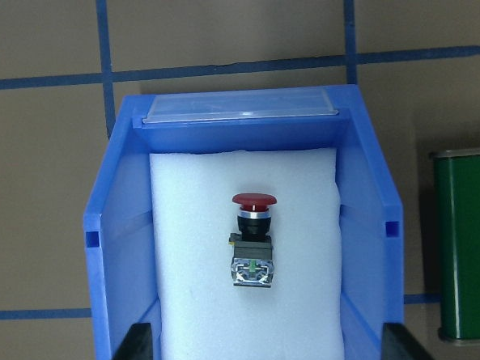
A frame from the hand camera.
Input: Is the red-capped button beyond where the jaws end up after a 0.08 meters advance along their pointing direction? Reply YES or NO.
Output: YES
Input: How far left or right of the fingertips is the red-capped button?
Output: 0.004 meters left
Input: What's the image-vertical offset of the red-capped button from the gripper's line in the wrist camera?
Output: 0.035 meters up
